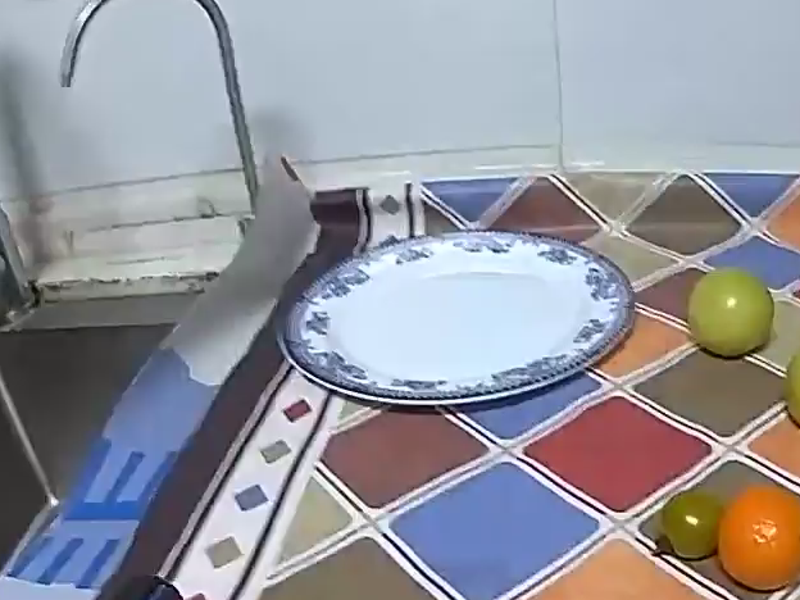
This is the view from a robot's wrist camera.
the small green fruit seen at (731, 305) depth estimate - 16.8 inches
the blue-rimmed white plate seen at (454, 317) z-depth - 19.8 inches
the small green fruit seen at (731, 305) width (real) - 2.0 inches
